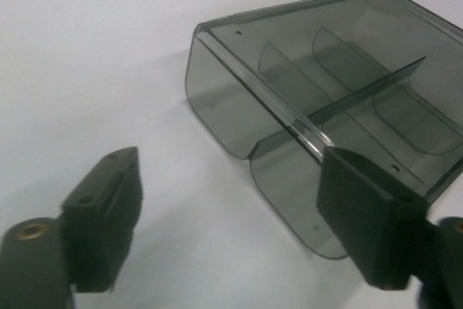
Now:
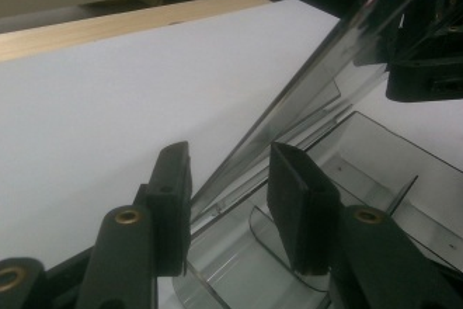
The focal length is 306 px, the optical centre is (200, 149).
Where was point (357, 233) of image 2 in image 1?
on the gripper
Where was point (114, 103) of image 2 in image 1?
out of view
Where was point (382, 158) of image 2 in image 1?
[395, 41]
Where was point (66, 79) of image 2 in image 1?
out of view
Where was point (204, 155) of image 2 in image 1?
hidden
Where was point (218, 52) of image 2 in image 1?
out of view
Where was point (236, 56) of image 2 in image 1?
out of view
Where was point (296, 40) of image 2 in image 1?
out of view
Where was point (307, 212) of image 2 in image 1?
on the gripper
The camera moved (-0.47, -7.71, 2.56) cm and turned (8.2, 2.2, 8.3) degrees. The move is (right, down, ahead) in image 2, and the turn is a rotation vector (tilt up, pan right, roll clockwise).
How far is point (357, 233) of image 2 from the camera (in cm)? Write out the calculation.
Same point in image 1: it moves with the camera, so can't triangulate
Estimated depth ≈ 5.9 cm
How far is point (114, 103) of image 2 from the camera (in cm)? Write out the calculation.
Same point in image 1: out of view, so can't triangulate
Estimated depth ≈ 26.8 cm
